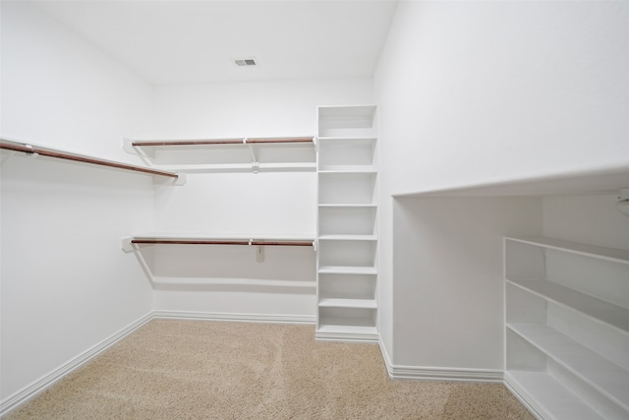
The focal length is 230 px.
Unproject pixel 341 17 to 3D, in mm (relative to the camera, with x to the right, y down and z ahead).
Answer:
(183, -1307, 1546)

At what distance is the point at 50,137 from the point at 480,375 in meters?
3.17

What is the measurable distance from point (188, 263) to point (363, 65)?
8.29 ft

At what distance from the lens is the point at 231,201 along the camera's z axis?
2.27 metres

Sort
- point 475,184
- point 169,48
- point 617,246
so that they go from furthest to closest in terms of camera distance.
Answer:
point 169,48 → point 617,246 → point 475,184

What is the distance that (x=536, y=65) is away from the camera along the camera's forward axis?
48 cm

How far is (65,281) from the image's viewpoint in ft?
5.12

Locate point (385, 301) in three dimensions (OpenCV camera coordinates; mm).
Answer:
(528, 677, 1687)

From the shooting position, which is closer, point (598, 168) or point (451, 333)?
point (598, 168)

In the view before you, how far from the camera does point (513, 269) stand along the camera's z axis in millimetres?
1395

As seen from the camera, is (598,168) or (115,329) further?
(115,329)

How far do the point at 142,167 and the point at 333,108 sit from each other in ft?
5.51

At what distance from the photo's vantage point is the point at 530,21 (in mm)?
494

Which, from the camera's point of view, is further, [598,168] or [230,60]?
[230,60]

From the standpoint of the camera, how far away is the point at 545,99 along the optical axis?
1.52 feet

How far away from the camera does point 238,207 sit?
2.27 metres

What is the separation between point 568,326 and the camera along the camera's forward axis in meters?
1.28

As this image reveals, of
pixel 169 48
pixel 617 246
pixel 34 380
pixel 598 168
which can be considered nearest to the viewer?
pixel 598 168

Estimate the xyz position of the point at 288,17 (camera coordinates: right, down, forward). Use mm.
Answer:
(-176, -1303, 1541)

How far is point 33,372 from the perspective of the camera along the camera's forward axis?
1.38m

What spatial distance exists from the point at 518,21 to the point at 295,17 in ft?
4.82

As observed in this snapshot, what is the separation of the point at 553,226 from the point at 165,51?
3.03m

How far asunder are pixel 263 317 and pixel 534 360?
201 centimetres
